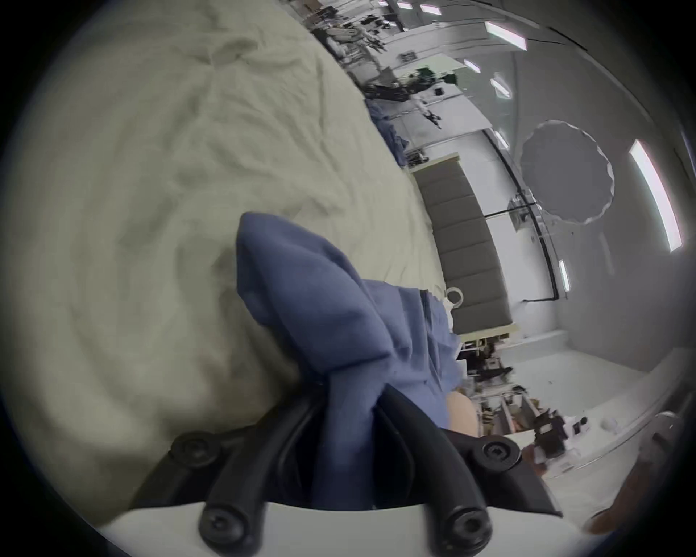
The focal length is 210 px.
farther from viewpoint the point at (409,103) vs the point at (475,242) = point at (409,103)
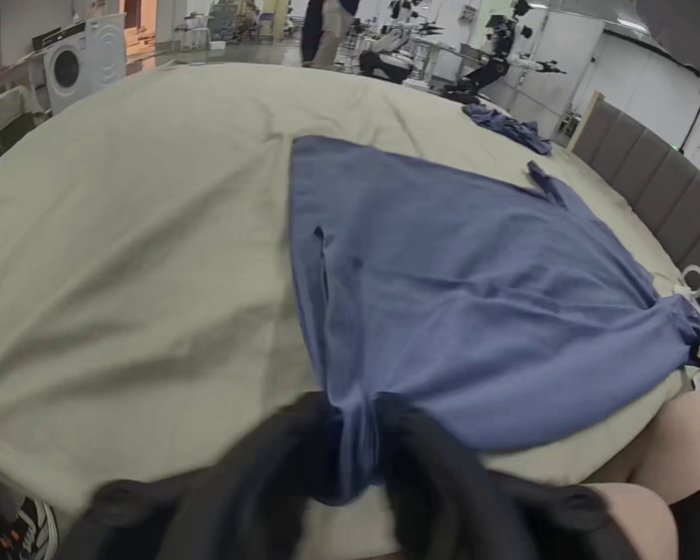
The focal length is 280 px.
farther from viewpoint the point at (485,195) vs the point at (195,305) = point at (485,195)
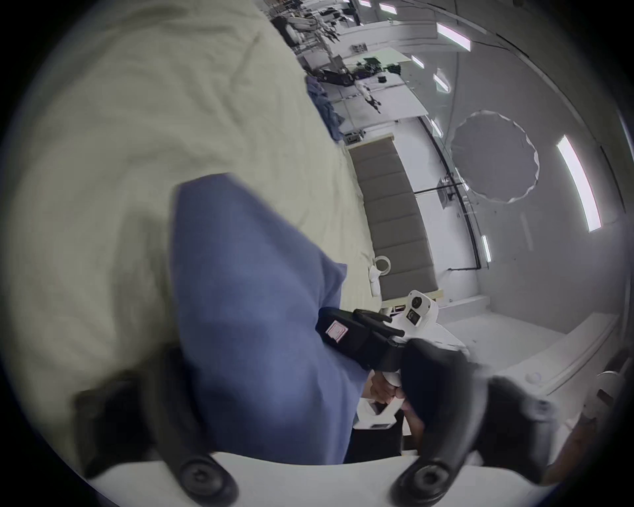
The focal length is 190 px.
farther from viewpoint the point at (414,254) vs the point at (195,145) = point at (414,254)
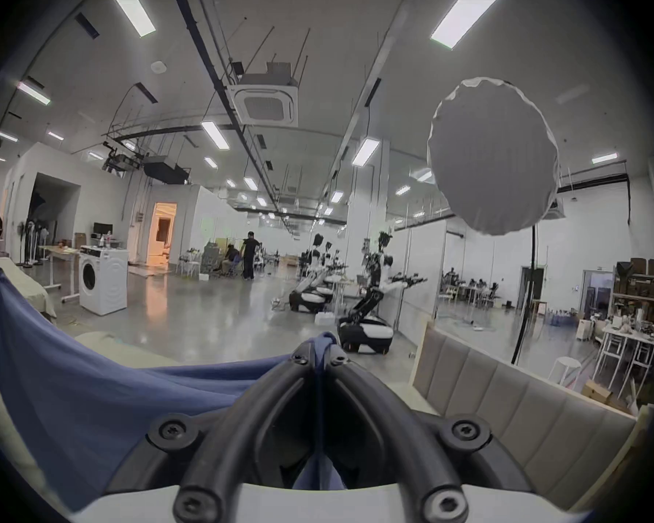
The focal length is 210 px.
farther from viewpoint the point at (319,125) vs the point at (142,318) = point at (319,125)
